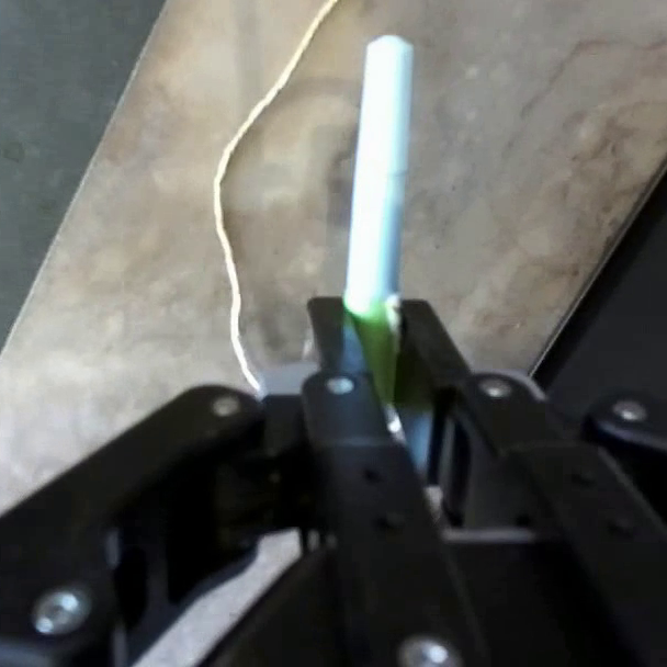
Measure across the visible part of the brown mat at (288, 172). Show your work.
Actual size ~ 16.3 cm
Edges: (133, 71), (548, 342)
Apparent size = sqrt((548 - 133)**2 + (342 - 71)**2) = 496 px
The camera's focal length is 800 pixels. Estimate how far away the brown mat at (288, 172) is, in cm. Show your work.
Depth = focal length * actual size / apparent size = 800 * 16.3 / 496 = 26.3 cm
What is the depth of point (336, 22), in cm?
23.3
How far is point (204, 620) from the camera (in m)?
0.296
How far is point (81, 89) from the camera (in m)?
0.235
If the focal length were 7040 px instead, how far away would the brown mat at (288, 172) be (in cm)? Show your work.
Depth = focal length * actual size / apparent size = 7040 * 16.3 / 496 = 231.4 cm
